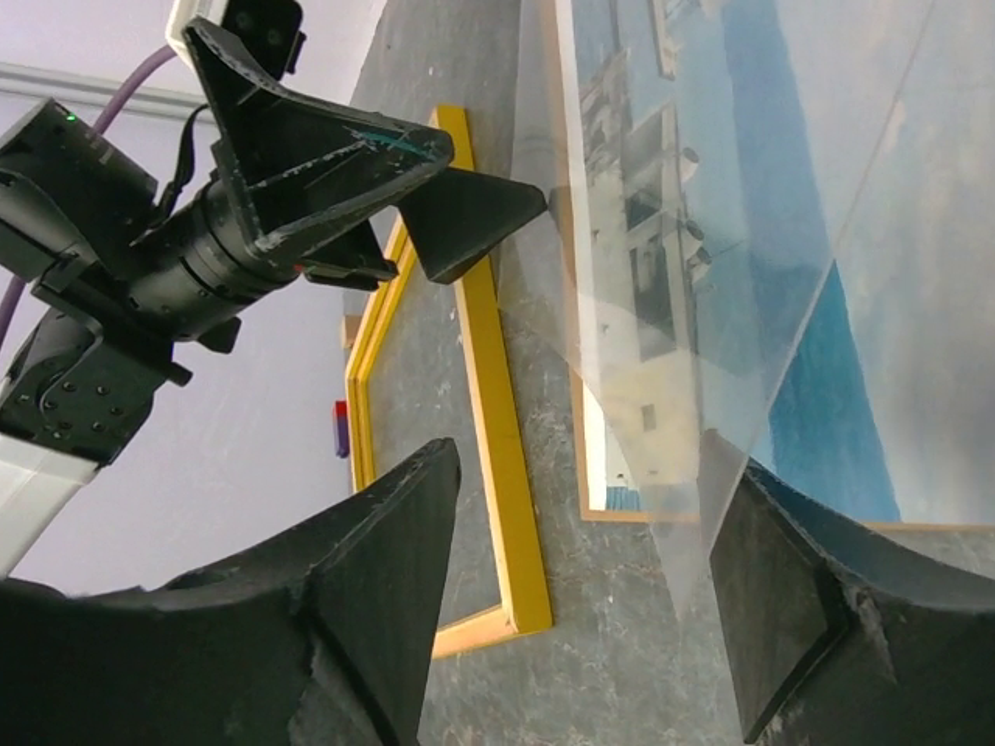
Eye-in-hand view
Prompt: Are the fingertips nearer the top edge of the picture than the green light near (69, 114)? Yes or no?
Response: no

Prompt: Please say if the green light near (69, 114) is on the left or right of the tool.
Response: left

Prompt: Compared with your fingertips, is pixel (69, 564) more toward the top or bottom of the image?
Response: bottom

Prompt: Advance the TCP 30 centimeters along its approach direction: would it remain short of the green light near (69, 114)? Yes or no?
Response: no

